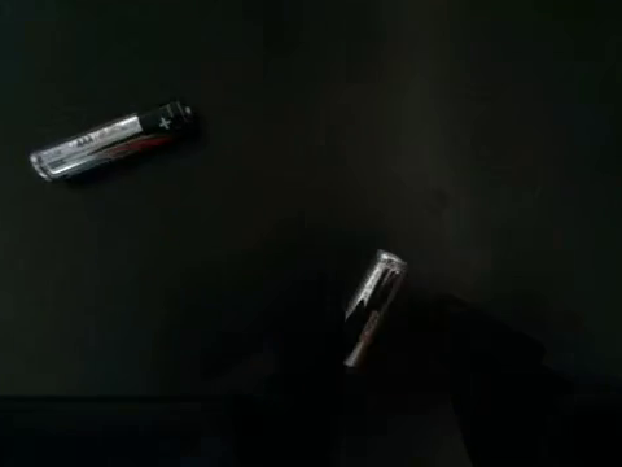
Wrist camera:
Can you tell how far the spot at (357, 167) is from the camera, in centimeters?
12.4 cm.

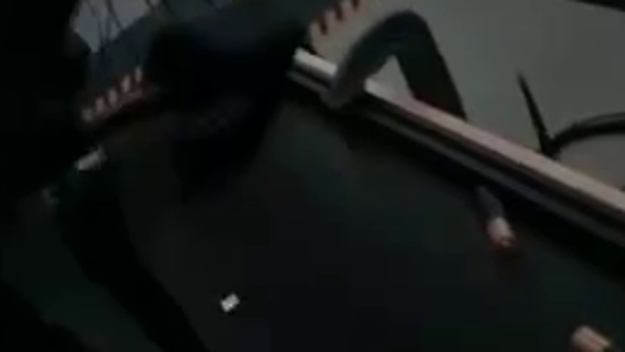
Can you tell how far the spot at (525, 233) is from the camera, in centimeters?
48.3 cm.

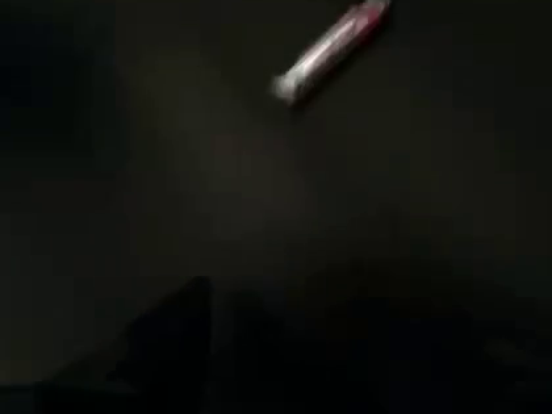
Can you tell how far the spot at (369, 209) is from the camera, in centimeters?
12.9 cm.

